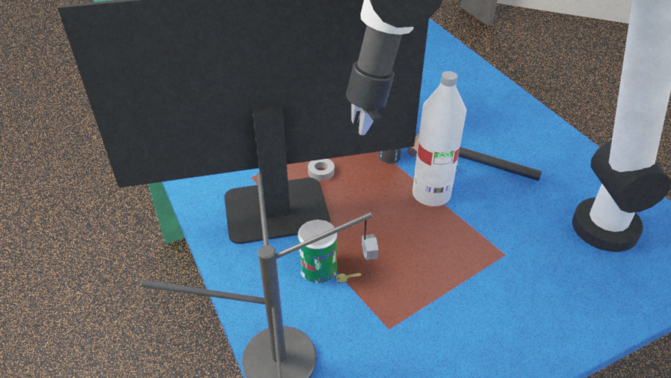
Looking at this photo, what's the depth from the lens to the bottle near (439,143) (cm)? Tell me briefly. Around 119.9 cm.
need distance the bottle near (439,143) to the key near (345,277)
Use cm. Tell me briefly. The distance is about 33.1 cm.
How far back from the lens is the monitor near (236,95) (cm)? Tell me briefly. The monitor near (236,95) sits about 108.4 cm away.
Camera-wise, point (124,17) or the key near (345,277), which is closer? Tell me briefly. That's point (124,17).
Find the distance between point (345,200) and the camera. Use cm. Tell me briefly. It's roughly 133.1 cm from the lens.
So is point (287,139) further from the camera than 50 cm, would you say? Yes.
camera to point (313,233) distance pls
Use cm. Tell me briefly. Point (313,233) sits about 110.7 cm away.
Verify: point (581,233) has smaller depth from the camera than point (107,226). Yes.
